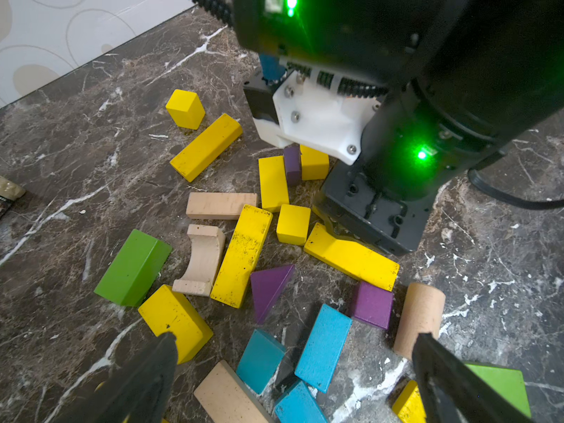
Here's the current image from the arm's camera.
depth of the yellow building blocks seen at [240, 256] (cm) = 23.0
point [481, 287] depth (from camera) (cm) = 22.5
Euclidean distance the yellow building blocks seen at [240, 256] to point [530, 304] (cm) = 28.4
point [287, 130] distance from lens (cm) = 16.9
